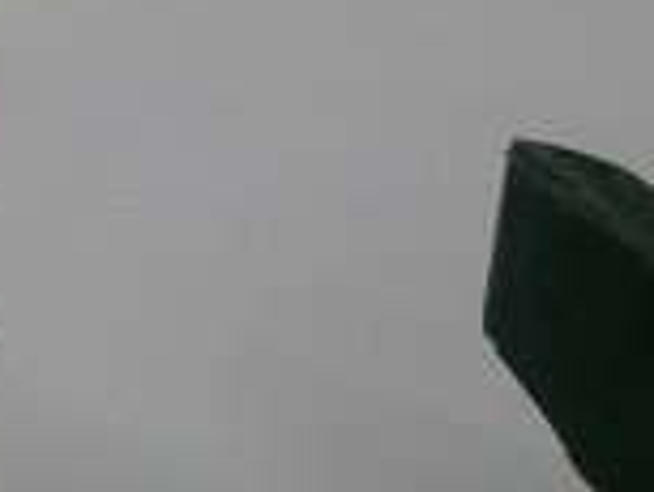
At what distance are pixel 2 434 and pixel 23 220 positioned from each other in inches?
2.63

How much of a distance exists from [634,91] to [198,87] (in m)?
0.122

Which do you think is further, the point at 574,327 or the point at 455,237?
the point at 455,237

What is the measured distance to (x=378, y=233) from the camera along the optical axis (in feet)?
0.746

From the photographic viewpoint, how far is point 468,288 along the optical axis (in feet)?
0.703

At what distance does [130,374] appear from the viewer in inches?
7.60

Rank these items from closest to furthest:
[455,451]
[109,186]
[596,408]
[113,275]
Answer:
[596,408]
[455,451]
[113,275]
[109,186]

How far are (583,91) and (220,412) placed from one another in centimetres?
14.7

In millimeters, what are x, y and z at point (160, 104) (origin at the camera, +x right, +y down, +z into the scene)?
(-49, -41, 268)

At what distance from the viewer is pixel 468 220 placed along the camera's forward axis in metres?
0.231

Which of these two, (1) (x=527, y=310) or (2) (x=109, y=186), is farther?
(2) (x=109, y=186)

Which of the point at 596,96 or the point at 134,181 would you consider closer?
the point at 134,181

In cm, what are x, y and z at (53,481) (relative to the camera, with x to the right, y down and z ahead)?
(-5.2, 4.5, 17.3)

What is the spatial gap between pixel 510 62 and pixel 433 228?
0.265ft

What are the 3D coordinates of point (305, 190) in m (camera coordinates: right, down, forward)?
(-0.006, -0.014, 0.239)

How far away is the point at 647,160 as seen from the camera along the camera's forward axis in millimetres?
249

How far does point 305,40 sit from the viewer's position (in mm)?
295

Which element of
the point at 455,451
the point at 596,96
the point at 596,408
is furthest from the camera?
the point at 596,96

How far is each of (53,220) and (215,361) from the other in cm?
6.4

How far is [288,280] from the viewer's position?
21.5 cm

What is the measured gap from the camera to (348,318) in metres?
0.207

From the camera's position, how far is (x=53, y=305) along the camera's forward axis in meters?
0.207

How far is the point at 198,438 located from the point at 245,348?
0.081 feet
